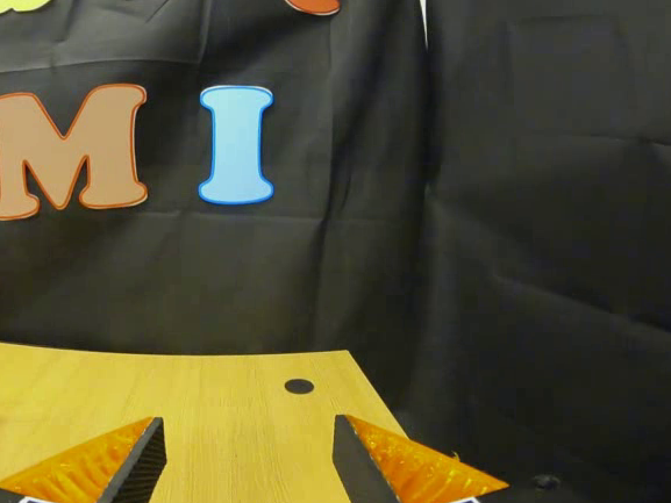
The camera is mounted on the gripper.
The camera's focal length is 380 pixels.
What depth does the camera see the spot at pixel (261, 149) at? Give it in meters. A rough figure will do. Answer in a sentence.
The range from the camera to the spot at pixel (261, 149) is 0.77 m.
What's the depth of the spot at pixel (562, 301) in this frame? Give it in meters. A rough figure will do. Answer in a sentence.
The depth of the spot at pixel (562, 301) is 0.64 m.
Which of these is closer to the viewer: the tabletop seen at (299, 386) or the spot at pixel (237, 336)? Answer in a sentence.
Measured from the camera, the closer of the tabletop seen at (299, 386) and the spot at pixel (237, 336) is the tabletop seen at (299, 386).
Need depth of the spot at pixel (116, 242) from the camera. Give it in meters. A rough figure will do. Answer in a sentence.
The distance between the lens and the spot at pixel (116, 242) is 0.69 m.
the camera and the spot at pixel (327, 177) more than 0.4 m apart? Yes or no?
yes
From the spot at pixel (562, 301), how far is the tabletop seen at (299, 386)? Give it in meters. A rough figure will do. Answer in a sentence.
Taking depth into account, the spot at pixel (562, 301) and the tabletop seen at (299, 386) are 0.53 m apart.
